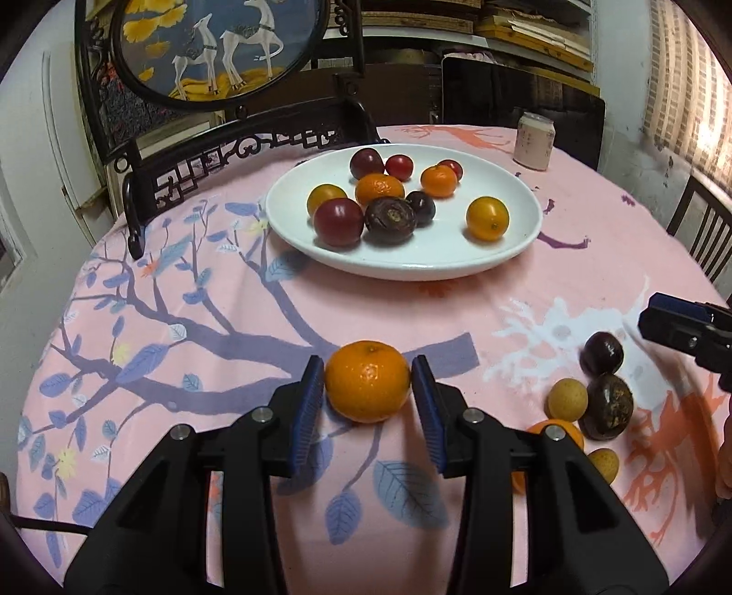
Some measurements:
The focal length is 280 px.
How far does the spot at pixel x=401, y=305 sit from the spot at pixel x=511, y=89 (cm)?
239.5 cm
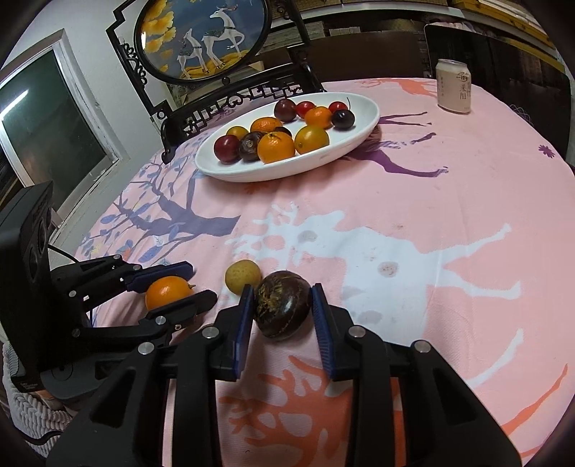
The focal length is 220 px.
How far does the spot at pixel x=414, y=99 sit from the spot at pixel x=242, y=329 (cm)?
43.7 cm
